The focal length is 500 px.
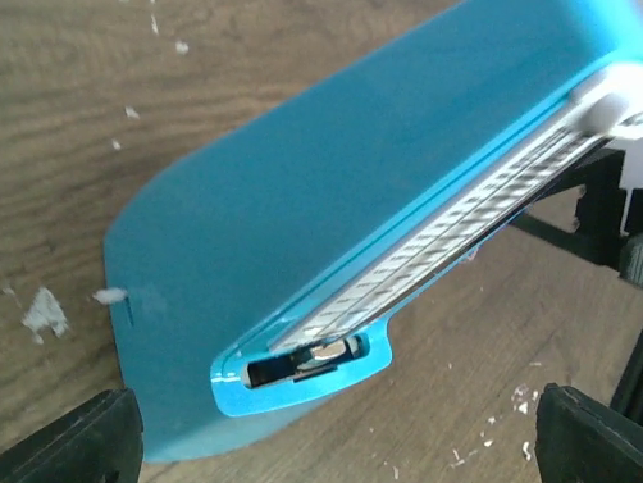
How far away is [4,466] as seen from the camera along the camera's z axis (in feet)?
0.213

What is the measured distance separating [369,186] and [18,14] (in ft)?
0.750

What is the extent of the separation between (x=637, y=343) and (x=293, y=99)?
488 mm

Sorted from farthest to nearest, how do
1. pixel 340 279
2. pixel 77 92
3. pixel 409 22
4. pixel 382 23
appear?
pixel 409 22 → pixel 382 23 → pixel 77 92 → pixel 340 279

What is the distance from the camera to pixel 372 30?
0.432m

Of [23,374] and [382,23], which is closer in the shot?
[23,374]

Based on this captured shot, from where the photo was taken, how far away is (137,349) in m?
0.190

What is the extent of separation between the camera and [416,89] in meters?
0.104

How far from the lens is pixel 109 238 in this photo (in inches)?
8.37

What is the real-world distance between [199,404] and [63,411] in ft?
0.215

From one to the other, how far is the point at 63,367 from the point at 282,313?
11.0 cm

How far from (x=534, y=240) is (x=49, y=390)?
39.3 cm

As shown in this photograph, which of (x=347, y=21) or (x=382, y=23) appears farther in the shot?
(x=382, y=23)

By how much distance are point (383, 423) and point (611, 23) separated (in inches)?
9.12

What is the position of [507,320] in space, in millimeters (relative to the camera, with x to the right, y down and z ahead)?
(140, 59, 372)

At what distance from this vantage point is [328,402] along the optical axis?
0.840ft

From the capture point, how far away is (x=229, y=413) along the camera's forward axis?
0.157 metres

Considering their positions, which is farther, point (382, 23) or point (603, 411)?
point (382, 23)

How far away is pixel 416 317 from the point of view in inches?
12.53

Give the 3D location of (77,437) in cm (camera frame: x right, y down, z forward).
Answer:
(-3.6, 2.9, 7.4)

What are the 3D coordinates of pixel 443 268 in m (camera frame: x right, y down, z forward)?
(0.036, 0.008, 0.145)

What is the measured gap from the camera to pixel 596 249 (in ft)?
0.908

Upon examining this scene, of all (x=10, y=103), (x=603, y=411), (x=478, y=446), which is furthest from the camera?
(x=478, y=446)
